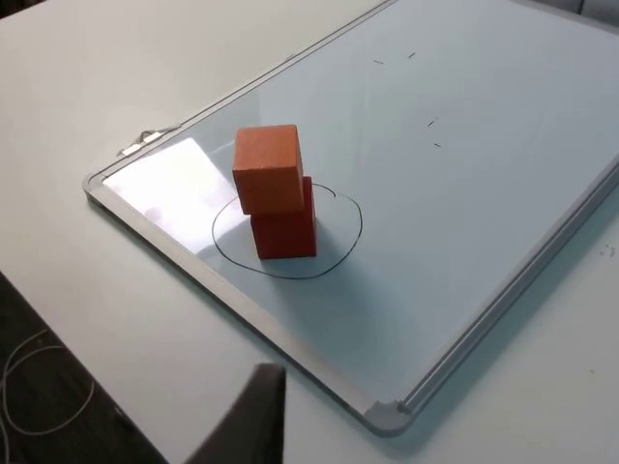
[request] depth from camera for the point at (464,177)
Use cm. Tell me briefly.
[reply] The camera is 55.4 cm from the point at (464,177).
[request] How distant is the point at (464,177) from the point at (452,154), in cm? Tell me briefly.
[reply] ~3.5 cm
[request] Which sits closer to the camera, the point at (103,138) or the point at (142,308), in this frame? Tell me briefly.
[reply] The point at (142,308) is in front.
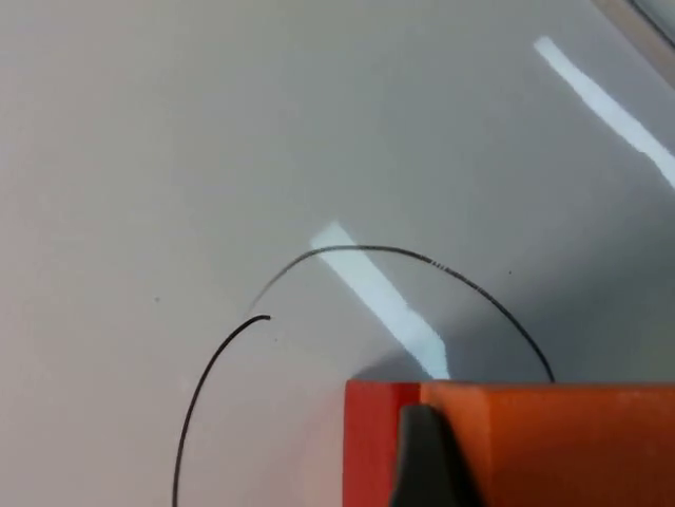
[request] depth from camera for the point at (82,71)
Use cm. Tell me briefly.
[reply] The camera is 20.5 cm from the point at (82,71).
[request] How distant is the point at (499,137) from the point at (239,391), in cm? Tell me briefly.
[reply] ~12.6 cm
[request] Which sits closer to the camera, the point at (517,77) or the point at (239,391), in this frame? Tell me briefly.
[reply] The point at (239,391) is in front.
